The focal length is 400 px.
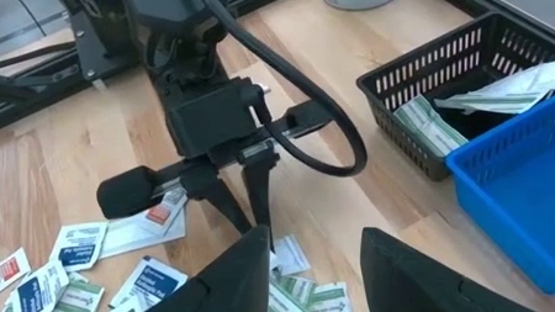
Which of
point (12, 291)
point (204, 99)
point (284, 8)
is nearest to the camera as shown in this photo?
point (204, 99)

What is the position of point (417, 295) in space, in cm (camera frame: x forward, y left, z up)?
(7.1, -2.5, -2.5)

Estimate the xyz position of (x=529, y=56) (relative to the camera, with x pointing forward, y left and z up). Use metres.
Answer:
(0.351, -0.221, 0.088)

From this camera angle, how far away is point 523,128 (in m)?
0.291

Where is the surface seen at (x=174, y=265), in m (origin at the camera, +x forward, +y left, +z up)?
(0.334, 0.087, -0.093)

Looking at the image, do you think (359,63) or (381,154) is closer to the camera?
(381,154)

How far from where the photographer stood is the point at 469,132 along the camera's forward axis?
0.351 meters

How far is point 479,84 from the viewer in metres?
0.387

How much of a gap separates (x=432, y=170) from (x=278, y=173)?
0.443ft

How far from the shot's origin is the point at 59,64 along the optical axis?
20.89 inches

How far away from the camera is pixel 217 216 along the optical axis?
0.356 metres

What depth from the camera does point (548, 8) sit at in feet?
5.758

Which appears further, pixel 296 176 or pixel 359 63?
pixel 359 63

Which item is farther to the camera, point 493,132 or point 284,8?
point 284,8

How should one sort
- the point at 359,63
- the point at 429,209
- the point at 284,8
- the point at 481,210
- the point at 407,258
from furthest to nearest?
1. the point at 284,8
2. the point at 359,63
3. the point at 429,209
4. the point at 481,210
5. the point at 407,258

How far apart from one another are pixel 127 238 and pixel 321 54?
288mm

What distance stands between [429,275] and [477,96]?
318 mm

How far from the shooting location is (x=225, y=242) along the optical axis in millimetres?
339

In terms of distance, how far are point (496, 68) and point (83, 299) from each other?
0.430m

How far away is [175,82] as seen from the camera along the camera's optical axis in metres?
0.286

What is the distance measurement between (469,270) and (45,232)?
0.380 metres

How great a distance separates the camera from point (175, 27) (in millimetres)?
227

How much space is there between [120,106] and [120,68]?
0.058m
